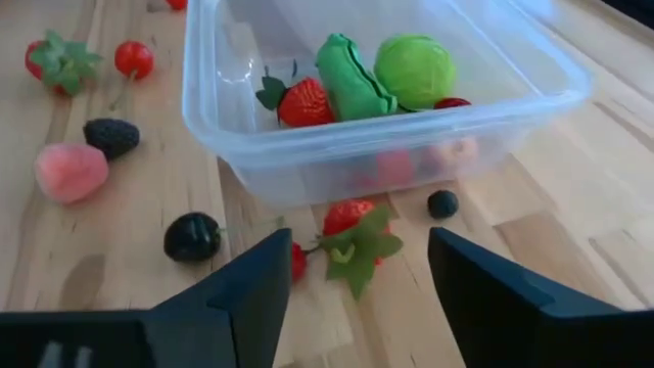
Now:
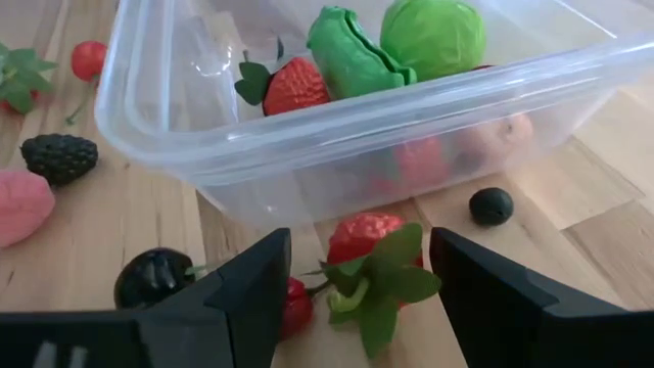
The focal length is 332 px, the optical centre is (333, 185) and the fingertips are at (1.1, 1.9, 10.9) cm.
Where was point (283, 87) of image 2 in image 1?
[295, 99]
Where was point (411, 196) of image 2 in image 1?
[385, 191]
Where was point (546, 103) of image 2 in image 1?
[488, 132]
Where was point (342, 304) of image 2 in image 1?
[341, 258]
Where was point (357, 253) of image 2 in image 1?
[345, 227]
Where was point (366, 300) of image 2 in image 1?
[353, 257]
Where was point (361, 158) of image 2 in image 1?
[351, 160]
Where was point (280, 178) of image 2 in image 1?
[293, 168]
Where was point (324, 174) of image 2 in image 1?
[324, 168]
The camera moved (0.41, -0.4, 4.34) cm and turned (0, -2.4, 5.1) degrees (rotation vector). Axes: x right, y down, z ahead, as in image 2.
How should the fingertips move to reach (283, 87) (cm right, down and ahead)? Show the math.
Same point in image 1: (295, 99)
Lens distortion: small
With the camera's turn undone = (295, 99) rotated by (0, 2.4, -5.1) degrees = (302, 102)
Parallax in x = 302 − 283 = 19 px
Pixels from centre = 302 − 333 = -31 px
Depth = (focal length × move right − pixels from centre × move ahead) / parallax = (332 × 0.41 − (-31) × 4.34) / 19 = (136.12 − (-134.54)) / 19 = 270.66 / 19 = 14.2 cm
Right of the camera = (x − centre x) × depth / focal length = (283 − 333) × 14.2 / 332 = -2.1 cm
Down from the camera = (y − centre y) × depth / focal length = (87 − 185) × 14.2 / 332 = -4.2 cm
From the fingertips = (right, down, depth) − fingertips = (-2.1, -4.2, 14.2) − (1.1, 1.9, 10.9) = (-3.2, -6.1, 3.3) cm
Between the fingers? no
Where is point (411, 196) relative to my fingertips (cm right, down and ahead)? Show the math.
Same point in image 1: (385, 191)
Lens distortion: small
With the camera's turn undone = (385, 191) rotated by (0, 2.4, -5.1) degrees = (400, 186)
Parallax in x = 400 − 411 = -11 px
Pixels from centre = 400 − 333 = 67 px
Depth = (focal length × move right − pixels from centre × move ahead) / parallax = (332 × 0.41 − 67 × 4.34) / (-11) = (136.12 − 290.78) / (-11) = -154.66 / (-11) = 14.1 cm
Right of the camera = (x − centre x) × depth / focal length = (411 − 333) × 14.1 / 332 = 3.3 cm
Down from the camera = (y − centre y) × depth / focal length = (196 − 185) × 14.1 / 332 = 0.5 cm
From the fingertips = (right, down, depth) − fingertips = (3.3, 0.5, 14.1) − (1.1, 1.9, 10.9) = (2.2, -1.4, 3.2) cm
Between the fingers? no
